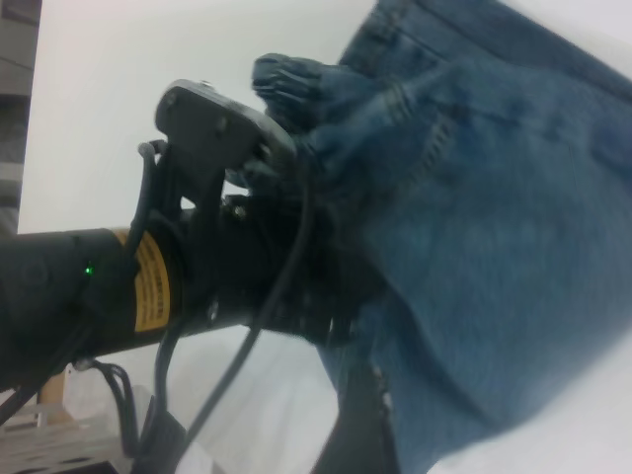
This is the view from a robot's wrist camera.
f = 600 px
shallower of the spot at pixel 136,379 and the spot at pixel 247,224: the spot at pixel 247,224
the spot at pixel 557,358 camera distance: 286 mm
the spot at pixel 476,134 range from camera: 307 mm
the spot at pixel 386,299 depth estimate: 335 mm
